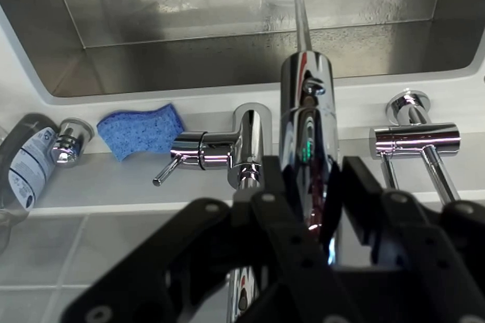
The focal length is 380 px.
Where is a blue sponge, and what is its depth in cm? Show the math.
Location: (133, 131)
Edge pixels: (103, 139), (182, 125)
Apparent span = √((182 - 103)² + (139 - 125)²) = 80 px
True span ≈ 11.1 cm
Depth = focal length · true span / apparent span = 380 · 11.1 / 80 = 52.7 cm
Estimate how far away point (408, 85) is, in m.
0.485
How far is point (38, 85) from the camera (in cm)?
51.0
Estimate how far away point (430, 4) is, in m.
0.593
